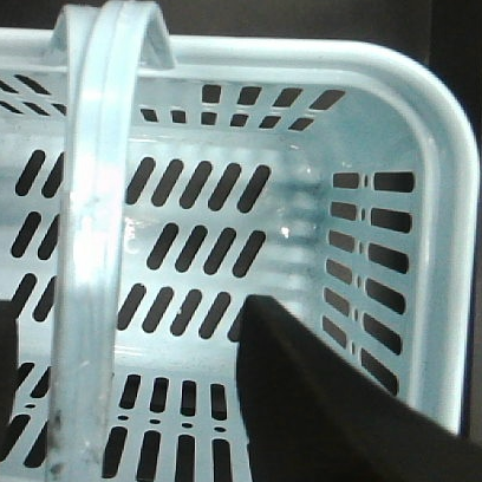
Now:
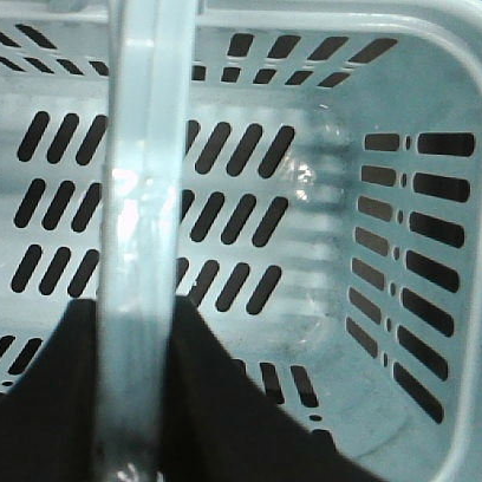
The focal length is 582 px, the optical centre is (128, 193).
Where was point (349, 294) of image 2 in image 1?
[321, 322]
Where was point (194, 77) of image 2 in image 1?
[176, 120]
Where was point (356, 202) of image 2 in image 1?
[326, 236]
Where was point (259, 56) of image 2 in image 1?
[230, 103]
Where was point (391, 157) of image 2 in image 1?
[353, 194]
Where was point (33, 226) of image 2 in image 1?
[29, 256]
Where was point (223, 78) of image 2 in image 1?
[203, 121]
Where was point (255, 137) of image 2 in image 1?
[234, 175]
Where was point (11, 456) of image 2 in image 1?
on the gripper
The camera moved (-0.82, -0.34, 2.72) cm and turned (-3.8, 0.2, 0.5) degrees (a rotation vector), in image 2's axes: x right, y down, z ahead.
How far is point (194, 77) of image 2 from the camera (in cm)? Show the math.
Same point in image 1: (176, 120)
Lens distortion: small
Corrected for the turn = (176, 120) rotated by (3.8, -0.2, -0.5) degrees = (174, 80)
Disparity in x = 174 - 194 = -20 px
Pixels from centre = 174 - 128 = 46 px
Depth = (focal length × move right - pixels from centre × move ahead) / disparity = (582 × (-0.82) - 46 × 2.72) / (-20) = (-477.24 - 125.12) / (-20) = -602.36 / (-20) = 30.1 cm
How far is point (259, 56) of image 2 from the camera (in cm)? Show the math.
Same point in image 1: (230, 103)
Lens distortion: small
Corrected for the turn = (230, 103) rotated by (3.8, -0.2, -0.5) degrees = (228, 62)
Disparity in x = 228 - 259 = -31 px
Pixels from centre = 228 - 128 = 100 px
Depth = (focal length × move right - pixels from centre × move ahead) / disparity = (582 × (-0.82) - 100 × 2.72) / (-31) = (-477.24 - 272) / (-31) = -749.24 / (-31) = 24.2 cm
